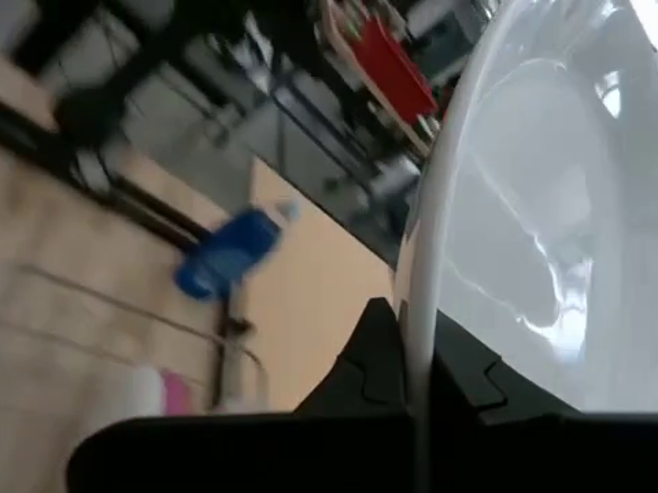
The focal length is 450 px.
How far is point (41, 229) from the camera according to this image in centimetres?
71.6

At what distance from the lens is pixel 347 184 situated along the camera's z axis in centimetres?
291.2

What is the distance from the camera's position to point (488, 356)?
7.3 centimetres

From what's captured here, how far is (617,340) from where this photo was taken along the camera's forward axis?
18.0cm

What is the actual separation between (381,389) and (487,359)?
0.068ft

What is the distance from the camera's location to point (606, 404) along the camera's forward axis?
175 millimetres

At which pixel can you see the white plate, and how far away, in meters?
(544, 221), 0.161 meters

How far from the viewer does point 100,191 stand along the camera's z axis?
84.0 centimetres

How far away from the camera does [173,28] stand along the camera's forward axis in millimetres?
675

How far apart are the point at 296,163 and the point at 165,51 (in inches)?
81.34

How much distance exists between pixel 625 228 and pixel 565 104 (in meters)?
0.07

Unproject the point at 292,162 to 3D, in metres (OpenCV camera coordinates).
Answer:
(-0.213, -0.512, 2.742)

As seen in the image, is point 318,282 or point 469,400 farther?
point 318,282

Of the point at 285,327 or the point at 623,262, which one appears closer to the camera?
the point at 623,262

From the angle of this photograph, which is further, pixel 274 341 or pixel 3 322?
pixel 274 341

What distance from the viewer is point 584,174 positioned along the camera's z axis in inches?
6.75

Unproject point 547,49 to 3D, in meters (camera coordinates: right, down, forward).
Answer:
(0.076, -0.069, 0.148)

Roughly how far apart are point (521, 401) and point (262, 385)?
926mm
